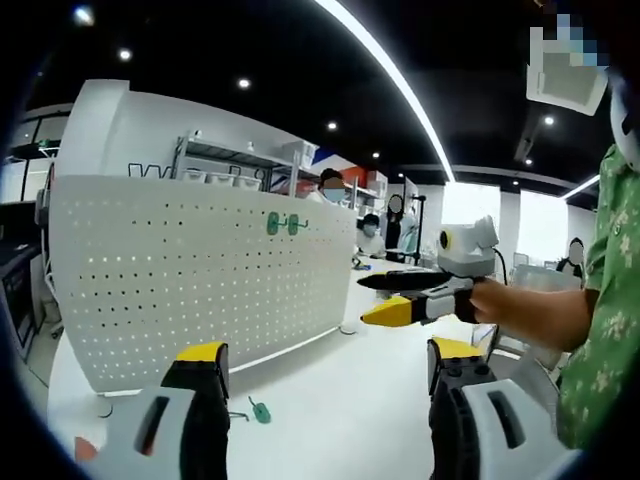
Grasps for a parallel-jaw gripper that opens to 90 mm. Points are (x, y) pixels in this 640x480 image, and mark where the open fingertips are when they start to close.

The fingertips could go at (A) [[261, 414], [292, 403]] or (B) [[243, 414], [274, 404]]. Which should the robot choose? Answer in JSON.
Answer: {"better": "B", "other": "slips"}

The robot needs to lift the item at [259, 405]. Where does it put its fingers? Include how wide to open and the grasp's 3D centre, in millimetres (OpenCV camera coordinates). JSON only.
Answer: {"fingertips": [[249, 415], [269, 402]], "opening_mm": 50, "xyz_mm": [-112, 280, 270]}

